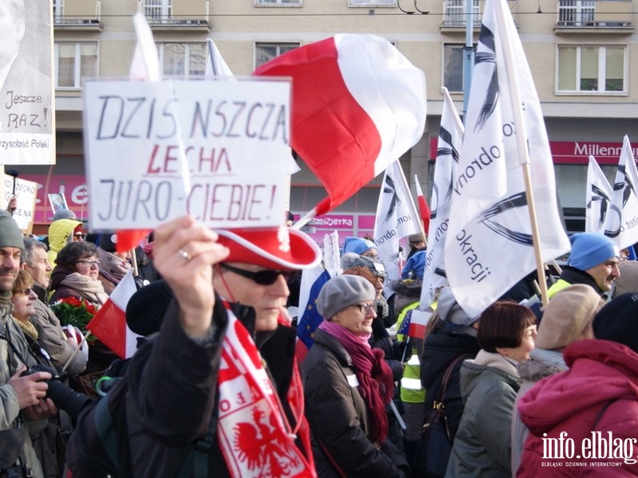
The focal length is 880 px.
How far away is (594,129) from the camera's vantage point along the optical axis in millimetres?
27926

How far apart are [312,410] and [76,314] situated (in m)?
1.89

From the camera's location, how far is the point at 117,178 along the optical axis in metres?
1.98

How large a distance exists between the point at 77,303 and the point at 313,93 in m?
2.51

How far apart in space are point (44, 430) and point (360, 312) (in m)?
1.74

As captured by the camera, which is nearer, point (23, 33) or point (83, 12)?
point (23, 33)

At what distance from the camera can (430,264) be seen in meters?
5.95

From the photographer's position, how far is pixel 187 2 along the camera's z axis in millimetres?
27659

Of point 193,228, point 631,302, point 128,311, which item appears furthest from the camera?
point 128,311

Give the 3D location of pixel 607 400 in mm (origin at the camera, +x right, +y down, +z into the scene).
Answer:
(903, 506, 2752)

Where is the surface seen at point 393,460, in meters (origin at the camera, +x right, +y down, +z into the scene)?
(0.40, 1.20, 4.72)

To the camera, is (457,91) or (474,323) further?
(457,91)

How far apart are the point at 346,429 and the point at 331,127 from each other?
5.04 feet

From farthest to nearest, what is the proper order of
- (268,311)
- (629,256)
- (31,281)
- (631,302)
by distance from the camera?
(629,256), (31,281), (631,302), (268,311)

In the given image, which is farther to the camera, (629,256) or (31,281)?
(629,256)

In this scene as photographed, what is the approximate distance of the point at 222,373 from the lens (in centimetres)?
220

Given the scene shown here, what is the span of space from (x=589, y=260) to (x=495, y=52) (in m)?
1.81

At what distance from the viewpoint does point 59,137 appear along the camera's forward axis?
2989cm

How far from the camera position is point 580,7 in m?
27.3

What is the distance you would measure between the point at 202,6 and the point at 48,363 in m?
24.6

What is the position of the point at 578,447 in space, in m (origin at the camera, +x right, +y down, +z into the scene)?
(0.82, 0.66, 2.78)

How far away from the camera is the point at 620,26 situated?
27.1 m

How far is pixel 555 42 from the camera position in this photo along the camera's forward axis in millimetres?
27332
